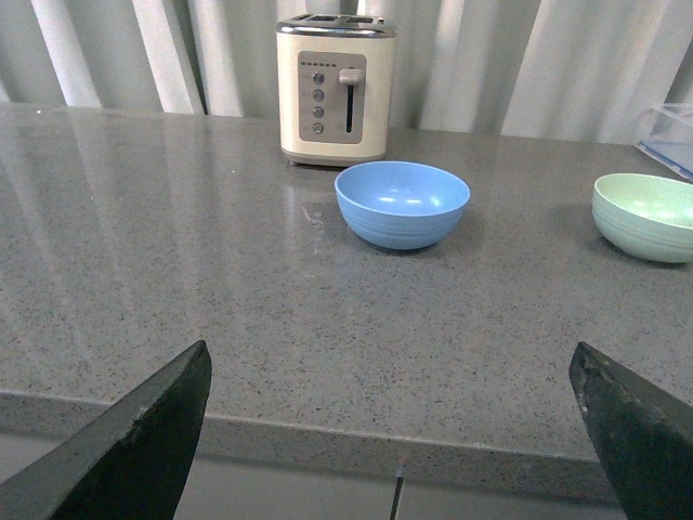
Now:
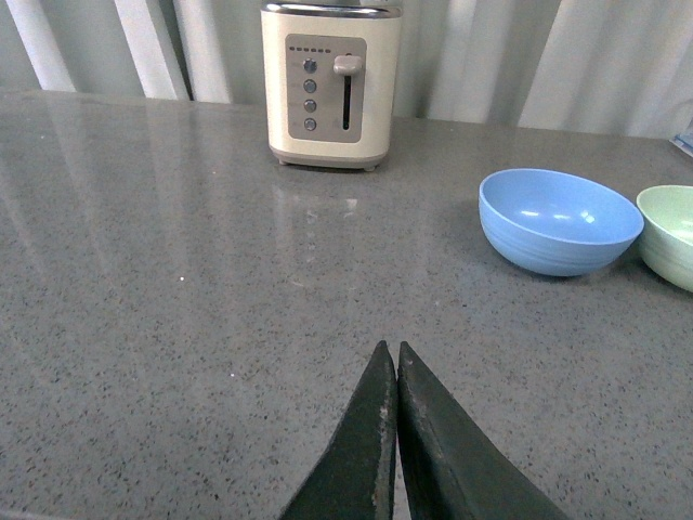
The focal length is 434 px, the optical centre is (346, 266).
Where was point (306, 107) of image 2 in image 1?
[315, 113]
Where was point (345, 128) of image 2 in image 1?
[349, 131]
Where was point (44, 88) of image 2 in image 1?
[71, 104]
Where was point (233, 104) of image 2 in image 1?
[244, 117]
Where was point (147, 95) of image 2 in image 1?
[166, 110]
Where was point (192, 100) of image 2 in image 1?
[206, 114]
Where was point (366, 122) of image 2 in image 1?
[366, 126]
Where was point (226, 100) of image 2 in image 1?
[238, 114]
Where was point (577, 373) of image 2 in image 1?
[543, 313]
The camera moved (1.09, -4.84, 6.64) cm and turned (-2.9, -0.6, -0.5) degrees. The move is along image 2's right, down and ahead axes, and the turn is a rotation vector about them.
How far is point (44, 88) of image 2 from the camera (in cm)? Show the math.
In image 1: (71, 104)
Lens distortion: small
Without the rotation = (71, 104) rotated by (2.9, 0.6, 0.5) degrees = (73, 77)
Parallax in x = 73 - 44 = 29 px
Pixels from centre = 73 - 346 = -273 px
Depth = (focal length * move right - pixels from centre * move ahead) / parallax = (434 * 1.09 - (-273) * 6.64) / 29 = (473.06 - (-1812.72)) / 29 = 2285.78 / 29 = 78.8 cm
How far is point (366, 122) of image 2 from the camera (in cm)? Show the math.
In image 1: (366, 126)
Lens distortion: small
Without the rotation = (366, 126) rotated by (2.9, 0.6, 0.5) degrees = (372, 101)
Parallax in y = 101 - 122 = -21 px
Pixels from centre = 101 - 266 = -165 px
Depth = (focal length * move down - pixels from centre * move ahead) / parallax = (434 * (-4.84) - (-165) * 6.64) / (-21) = (-2100.56 - (-1095.6)) / (-21) = -1004.96 / (-21) = 47.9 cm
